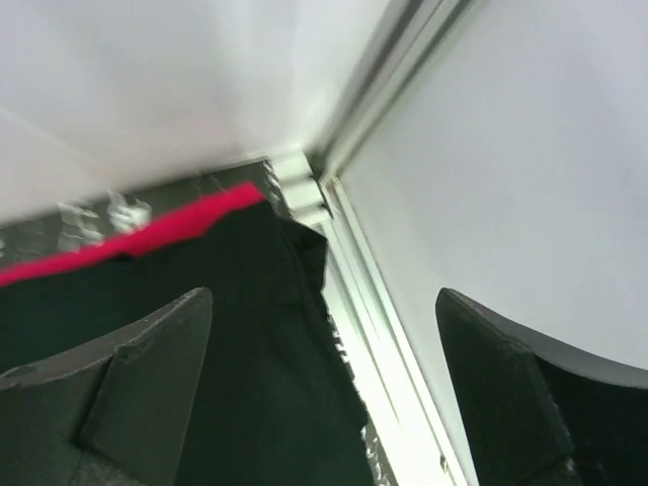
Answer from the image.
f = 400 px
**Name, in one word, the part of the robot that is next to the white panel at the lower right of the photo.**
Gripper

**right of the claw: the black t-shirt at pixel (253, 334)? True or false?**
False

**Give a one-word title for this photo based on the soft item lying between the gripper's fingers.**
Cloth

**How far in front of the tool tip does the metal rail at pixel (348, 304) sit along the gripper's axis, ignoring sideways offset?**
11.0 cm

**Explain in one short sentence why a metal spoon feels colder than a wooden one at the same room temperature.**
Metal conducts heat away from your hand faster than wood does.

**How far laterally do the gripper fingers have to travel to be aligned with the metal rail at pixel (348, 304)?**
Right 2.1 cm

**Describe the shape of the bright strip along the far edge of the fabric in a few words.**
long, narrow band

